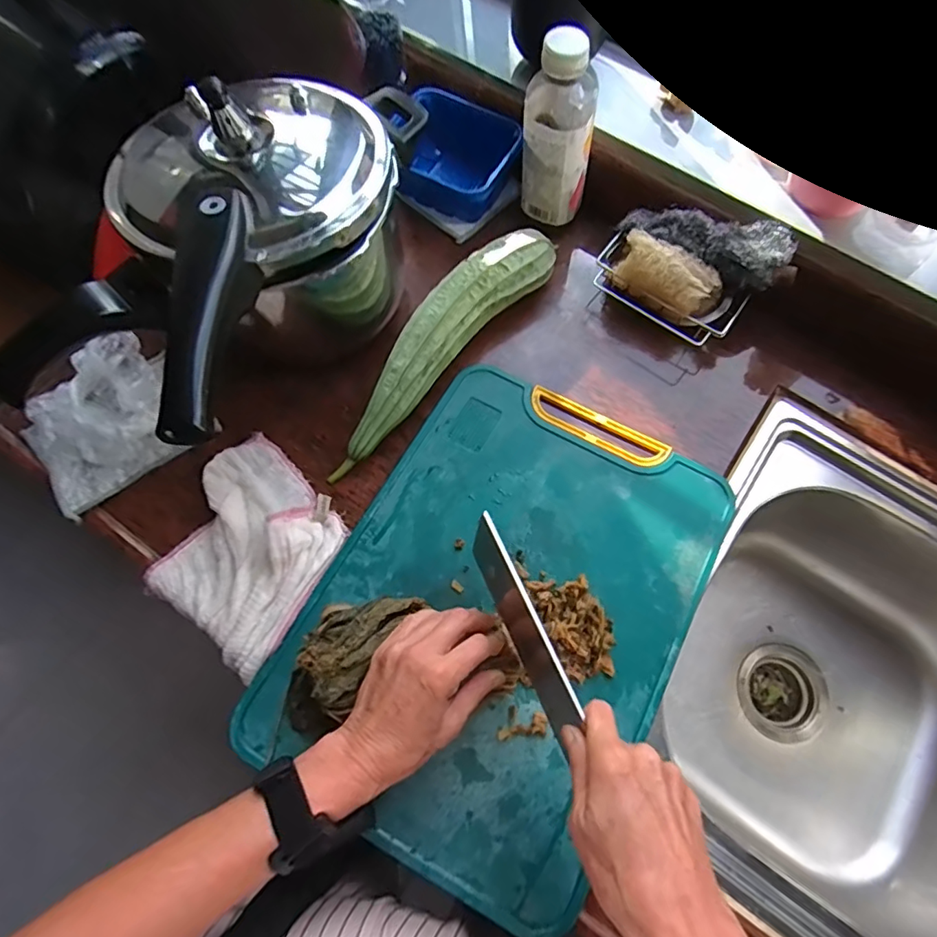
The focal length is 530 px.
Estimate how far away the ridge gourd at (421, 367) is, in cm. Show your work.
Edge pixels: (327, 480), (556, 255)
Physical span ≈ 31.4 cm
Span in pixels = √((556 − 327)² + (480 − 255)²) = 321 px
Distance = focal length × physical span ÷ span in pixels = 530 × 31.4 ÷ 321 = 51.8 cm
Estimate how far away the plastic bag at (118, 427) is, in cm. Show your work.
Edge pixels: (25, 442), (162, 352)
Physical span ≈ 15.0 cm
Span in pixels = √((162 − 25)² + (442 − 352)²) = 164 px
Distance = focal length × physical span ÷ span in pixels = 530 × 15.0 ÷ 164 = 48.5 cm
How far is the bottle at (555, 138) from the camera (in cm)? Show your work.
Edge pixels: (571, 26), (543, 225)
Physical span ≈ 20.0 cm
Span in pixels = √((571 − 543)² + (225 − 26)²) = 201 px
Distance = focal length × physical span ÷ span in pixels = 530 × 20.0 ÷ 201 = 52.7 cm
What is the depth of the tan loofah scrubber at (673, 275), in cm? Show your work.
Edge pixels: (624, 248), (717, 303)
Physical span ≈ 11.1 cm
Span in pixels = √((717 − 624)² + (303 − 248)²) = 108 px
Distance = focal length × physical span ÷ span in pixels = 530 × 11.1 ÷ 108 = 54.5 cm
